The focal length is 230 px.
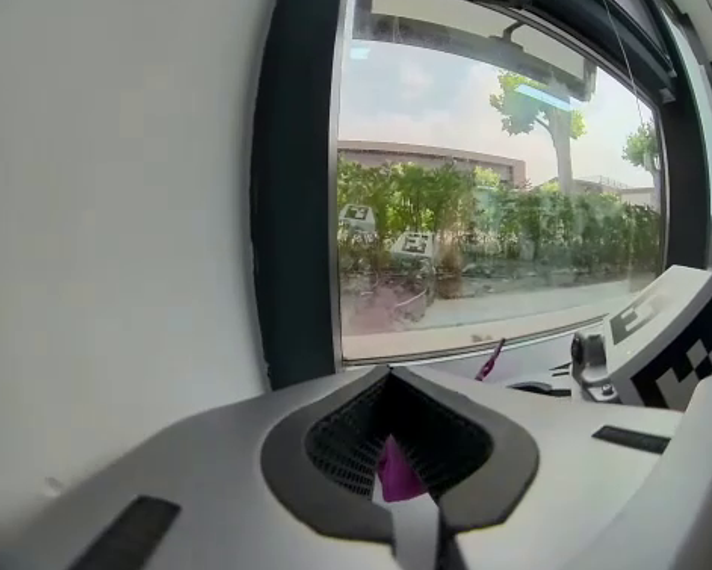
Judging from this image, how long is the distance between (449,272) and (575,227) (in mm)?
262

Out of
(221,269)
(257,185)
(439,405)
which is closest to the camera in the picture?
(439,405)

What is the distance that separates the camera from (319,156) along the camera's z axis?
0.113 meters

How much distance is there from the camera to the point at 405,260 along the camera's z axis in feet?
0.947

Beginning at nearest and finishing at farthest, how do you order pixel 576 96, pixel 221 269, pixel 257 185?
1. pixel 221 269
2. pixel 257 185
3. pixel 576 96

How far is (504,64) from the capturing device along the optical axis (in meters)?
0.212

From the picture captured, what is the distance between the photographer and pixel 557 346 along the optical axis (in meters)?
0.262

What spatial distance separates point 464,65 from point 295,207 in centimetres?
34.4

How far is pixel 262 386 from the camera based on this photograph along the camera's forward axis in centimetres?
13.5

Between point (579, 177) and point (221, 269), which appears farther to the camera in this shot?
point (579, 177)

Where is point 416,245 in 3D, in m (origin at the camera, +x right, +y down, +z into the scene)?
(0.078, -0.051, 0.285)

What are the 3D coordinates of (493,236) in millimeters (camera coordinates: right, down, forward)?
(195, -66, 283)

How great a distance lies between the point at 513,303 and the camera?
0.305 meters

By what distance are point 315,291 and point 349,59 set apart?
1.007 feet

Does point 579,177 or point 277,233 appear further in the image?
point 579,177

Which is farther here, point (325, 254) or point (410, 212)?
point (410, 212)

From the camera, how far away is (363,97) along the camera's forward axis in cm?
23.1

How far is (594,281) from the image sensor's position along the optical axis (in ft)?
1.010

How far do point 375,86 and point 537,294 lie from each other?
39.6 cm

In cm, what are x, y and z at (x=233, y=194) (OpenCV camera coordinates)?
(-6.1, -4.2, 10.1)

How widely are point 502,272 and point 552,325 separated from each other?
155 mm

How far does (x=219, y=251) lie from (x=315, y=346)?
0.256 ft

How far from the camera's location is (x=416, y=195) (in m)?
0.268
